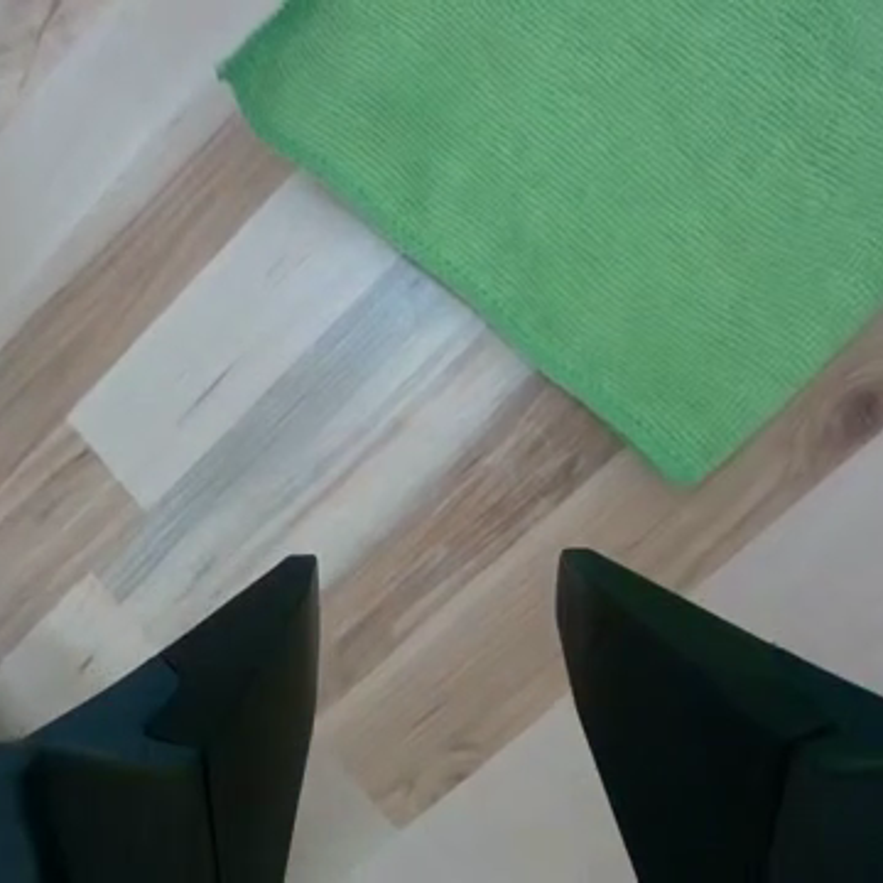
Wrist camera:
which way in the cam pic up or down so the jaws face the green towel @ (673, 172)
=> up
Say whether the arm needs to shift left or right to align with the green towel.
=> right
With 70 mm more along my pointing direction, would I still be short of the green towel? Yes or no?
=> yes
